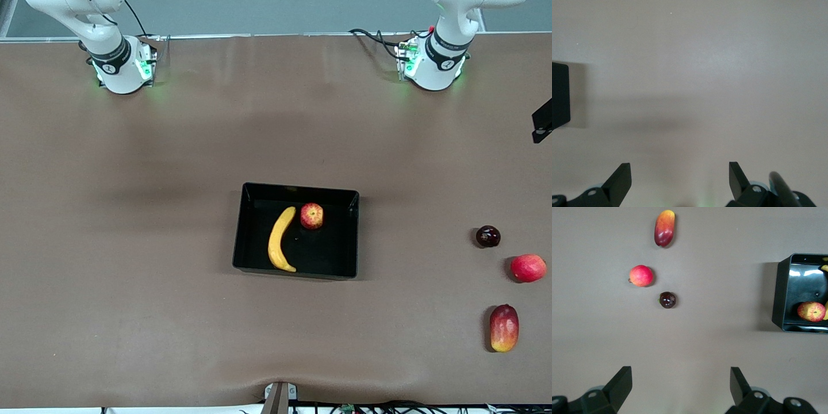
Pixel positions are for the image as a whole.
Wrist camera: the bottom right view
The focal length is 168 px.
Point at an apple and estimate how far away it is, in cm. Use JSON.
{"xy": [811, 312], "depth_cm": 54.0}
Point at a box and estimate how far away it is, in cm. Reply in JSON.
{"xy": [780, 293], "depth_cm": 55.2}
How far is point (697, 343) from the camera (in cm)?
65.5
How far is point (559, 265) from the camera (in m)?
0.646
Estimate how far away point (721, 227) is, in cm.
58.9
